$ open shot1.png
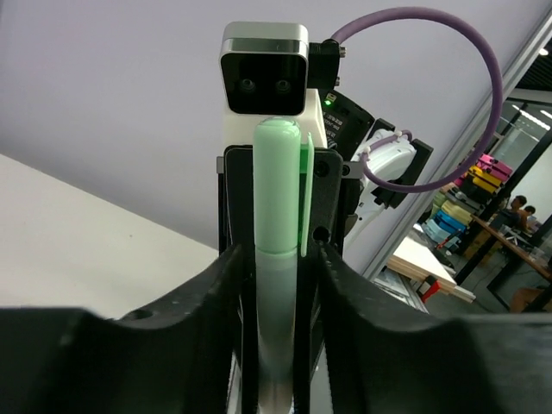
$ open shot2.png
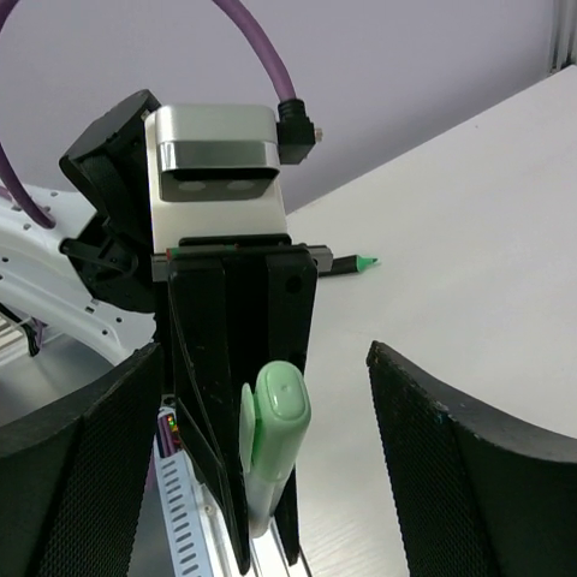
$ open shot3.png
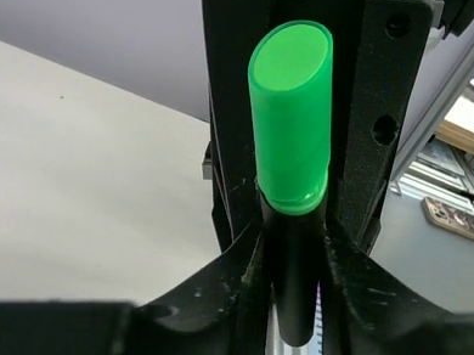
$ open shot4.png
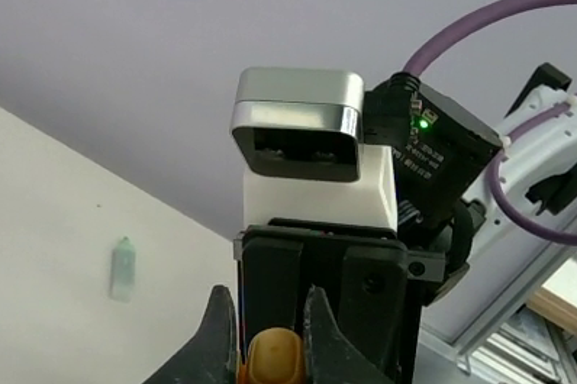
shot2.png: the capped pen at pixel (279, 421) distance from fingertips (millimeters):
29
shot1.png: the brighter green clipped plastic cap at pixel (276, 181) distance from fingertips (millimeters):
53
